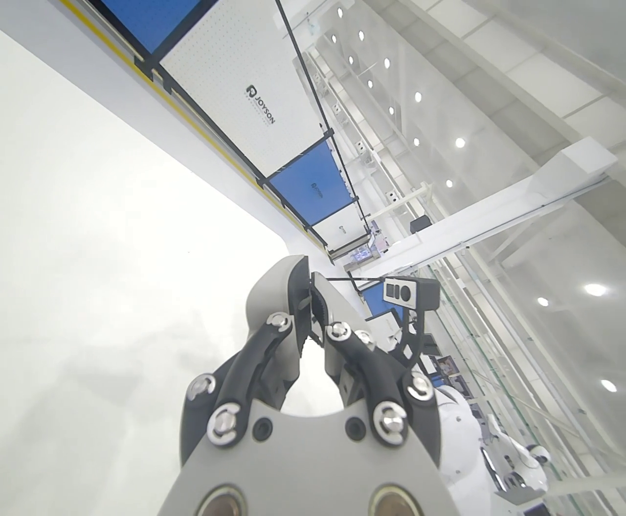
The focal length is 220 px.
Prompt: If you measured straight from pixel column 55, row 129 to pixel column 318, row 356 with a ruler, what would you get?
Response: Around 61.7 cm.

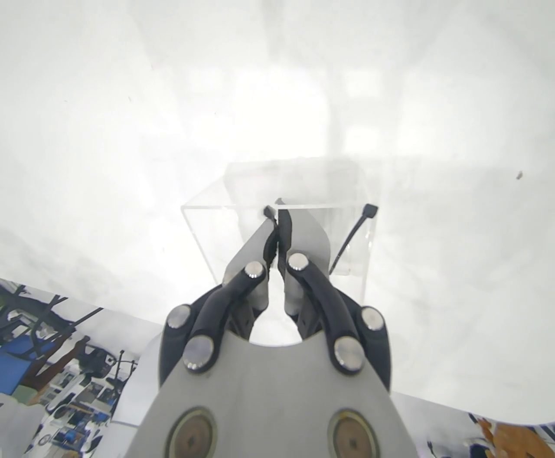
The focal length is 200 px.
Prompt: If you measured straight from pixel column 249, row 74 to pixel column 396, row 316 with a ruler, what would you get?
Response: Around 20.8 cm.

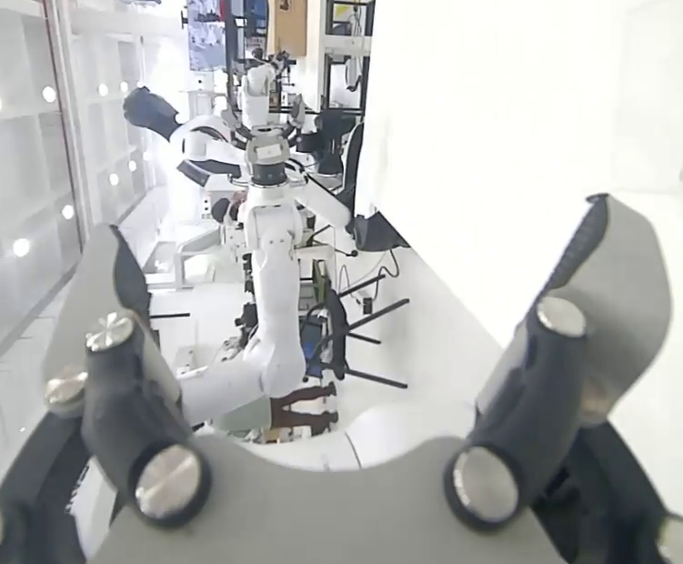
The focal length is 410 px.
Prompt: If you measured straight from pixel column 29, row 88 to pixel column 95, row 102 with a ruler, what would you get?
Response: Around 72.4 cm.

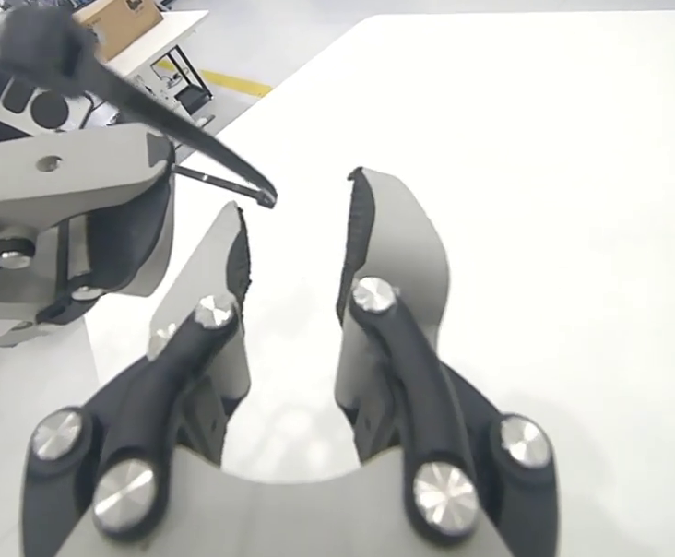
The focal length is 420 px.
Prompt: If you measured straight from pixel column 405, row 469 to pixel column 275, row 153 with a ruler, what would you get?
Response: Around 45.4 cm.

